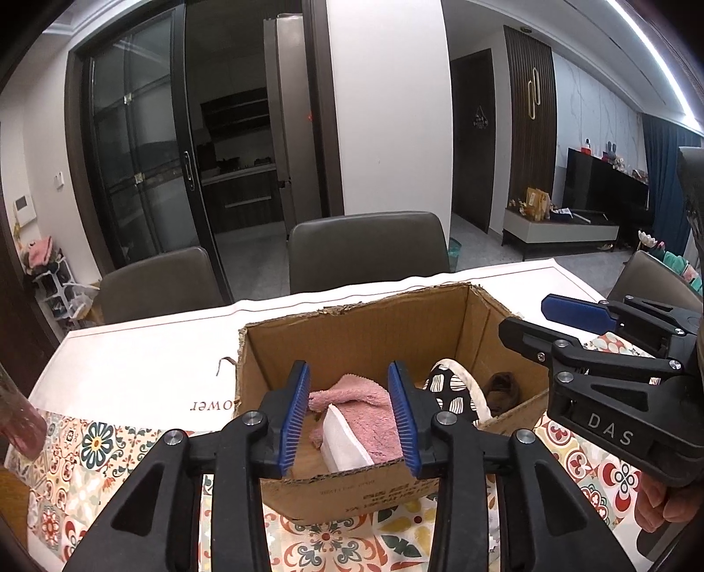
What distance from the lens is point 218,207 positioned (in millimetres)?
2891

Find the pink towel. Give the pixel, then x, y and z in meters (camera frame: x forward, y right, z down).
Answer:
[352,404], at (0.241, 0.003, 0.099)

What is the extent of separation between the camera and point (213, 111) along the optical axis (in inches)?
93.34

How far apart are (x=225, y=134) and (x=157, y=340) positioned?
3.260 meters

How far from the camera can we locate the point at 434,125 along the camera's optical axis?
1.085m

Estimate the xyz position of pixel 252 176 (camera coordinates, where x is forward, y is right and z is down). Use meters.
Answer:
(2.796, -1.125, -1.441)

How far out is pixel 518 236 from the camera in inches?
81.77

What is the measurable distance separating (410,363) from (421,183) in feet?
3.939

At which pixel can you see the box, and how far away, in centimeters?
(356, 339), 26.0 centimeters

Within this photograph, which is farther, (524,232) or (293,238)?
(524,232)

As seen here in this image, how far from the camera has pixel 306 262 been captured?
592 millimetres

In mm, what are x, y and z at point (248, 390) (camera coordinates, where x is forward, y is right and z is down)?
(184, -75, 68)

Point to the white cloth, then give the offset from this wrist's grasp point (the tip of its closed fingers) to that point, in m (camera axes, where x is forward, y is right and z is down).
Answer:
(341,442), offset (0.068, -0.006, 0.082)

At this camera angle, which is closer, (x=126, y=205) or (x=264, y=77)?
(x=126, y=205)

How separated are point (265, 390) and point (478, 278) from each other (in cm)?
49.5

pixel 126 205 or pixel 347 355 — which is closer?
pixel 347 355

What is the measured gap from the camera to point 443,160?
1.196 m

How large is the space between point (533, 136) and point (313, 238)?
102.24 inches

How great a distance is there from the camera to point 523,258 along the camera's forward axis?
2.096m

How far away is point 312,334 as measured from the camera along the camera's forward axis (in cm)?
24.5
